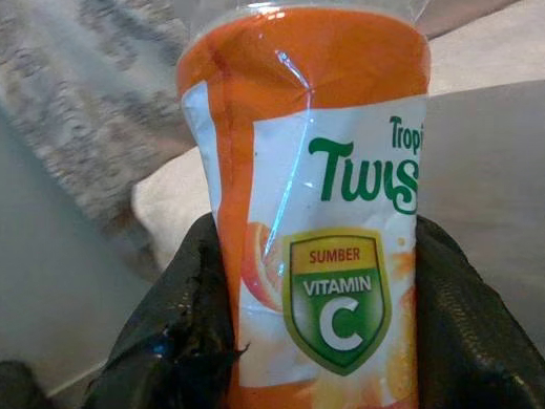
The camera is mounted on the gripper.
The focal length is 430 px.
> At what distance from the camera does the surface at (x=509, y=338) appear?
61 millimetres
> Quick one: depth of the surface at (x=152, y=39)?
721 millimetres
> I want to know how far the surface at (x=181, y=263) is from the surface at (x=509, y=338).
51 millimetres
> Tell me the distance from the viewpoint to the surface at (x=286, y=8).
64 millimetres
